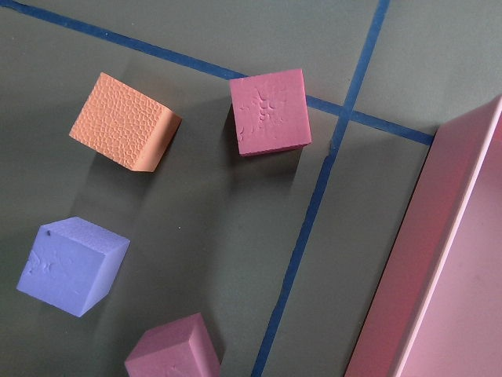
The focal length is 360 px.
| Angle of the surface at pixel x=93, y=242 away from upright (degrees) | 4 |
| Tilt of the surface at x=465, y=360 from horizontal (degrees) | 1 |
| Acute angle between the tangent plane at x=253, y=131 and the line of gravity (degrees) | 88 |
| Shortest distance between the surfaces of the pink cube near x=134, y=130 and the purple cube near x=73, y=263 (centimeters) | 6.9 |
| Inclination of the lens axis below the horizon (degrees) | 87 |
